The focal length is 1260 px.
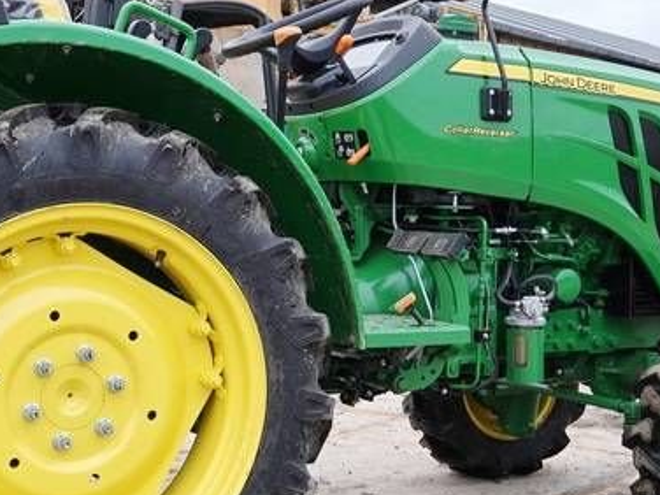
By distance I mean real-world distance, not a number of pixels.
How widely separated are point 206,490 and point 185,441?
14 cm

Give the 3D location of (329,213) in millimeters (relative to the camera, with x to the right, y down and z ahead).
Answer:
(-3, -77, 2847)

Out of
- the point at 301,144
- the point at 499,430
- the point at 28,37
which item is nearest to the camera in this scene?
the point at 28,37

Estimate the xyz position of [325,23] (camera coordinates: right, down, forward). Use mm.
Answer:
(-13, -608, 3439)

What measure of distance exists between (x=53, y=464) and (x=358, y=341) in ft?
2.64

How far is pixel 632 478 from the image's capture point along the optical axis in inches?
187

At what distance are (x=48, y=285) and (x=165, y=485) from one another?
554 mm

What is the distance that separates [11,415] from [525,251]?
69.7 inches

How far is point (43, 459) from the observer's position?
8.25ft

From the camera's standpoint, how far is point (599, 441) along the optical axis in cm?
536

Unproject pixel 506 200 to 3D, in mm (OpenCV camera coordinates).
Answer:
(508, -135, 3720)

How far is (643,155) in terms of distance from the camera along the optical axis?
3.88 m

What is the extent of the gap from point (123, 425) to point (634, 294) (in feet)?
6.48

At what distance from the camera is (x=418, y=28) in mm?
3523

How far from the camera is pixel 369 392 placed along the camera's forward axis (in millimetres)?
3454

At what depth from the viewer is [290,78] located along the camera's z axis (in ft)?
11.8

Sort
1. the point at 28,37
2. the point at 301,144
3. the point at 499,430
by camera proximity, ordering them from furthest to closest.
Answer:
the point at 499,430
the point at 301,144
the point at 28,37

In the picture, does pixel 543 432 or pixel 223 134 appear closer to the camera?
pixel 223 134

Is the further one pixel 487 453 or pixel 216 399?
pixel 487 453

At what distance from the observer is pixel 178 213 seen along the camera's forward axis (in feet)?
8.40

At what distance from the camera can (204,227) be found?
2.59 m

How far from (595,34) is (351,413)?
2691cm

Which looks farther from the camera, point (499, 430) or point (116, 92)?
point (499, 430)
